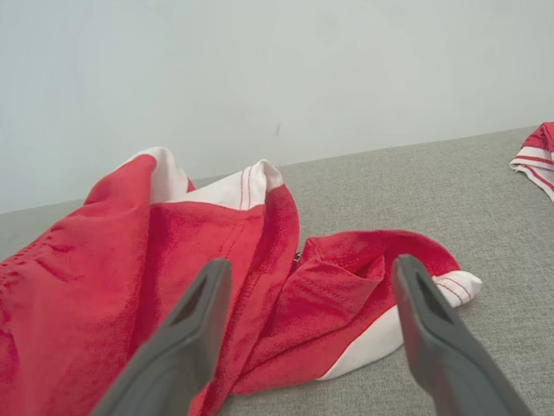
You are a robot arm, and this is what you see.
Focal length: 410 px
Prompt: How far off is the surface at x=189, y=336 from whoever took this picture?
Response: ~8.3 cm.

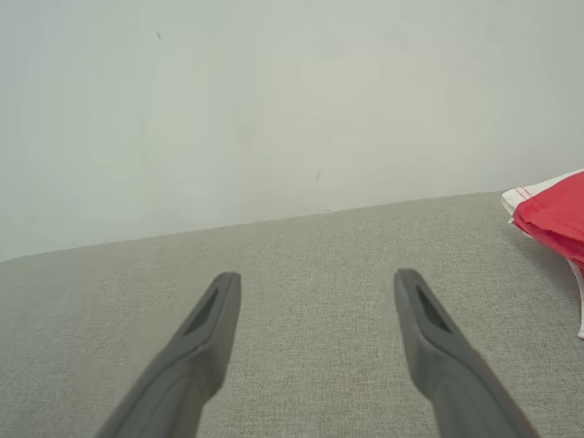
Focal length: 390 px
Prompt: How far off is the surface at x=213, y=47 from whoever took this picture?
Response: ~61.2 cm.

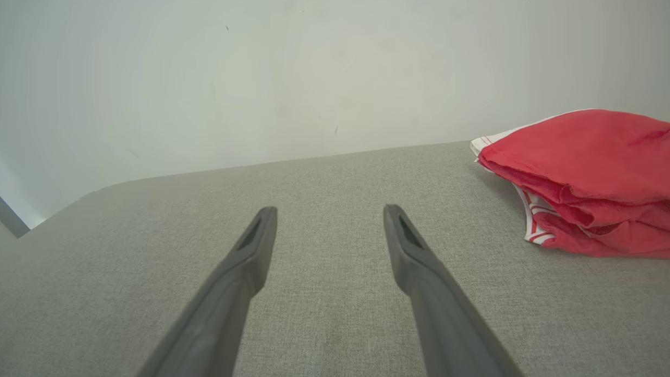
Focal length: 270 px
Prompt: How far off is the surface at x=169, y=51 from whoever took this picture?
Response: ~61.2 cm.

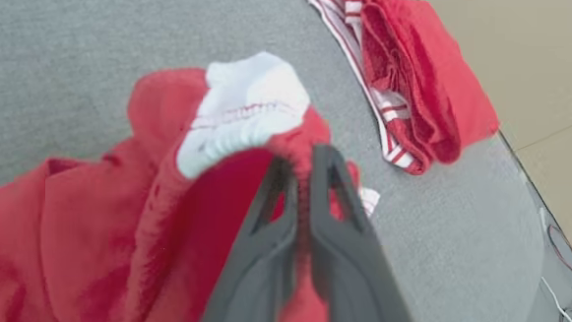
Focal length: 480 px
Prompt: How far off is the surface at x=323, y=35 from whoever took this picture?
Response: ~40.0 cm.

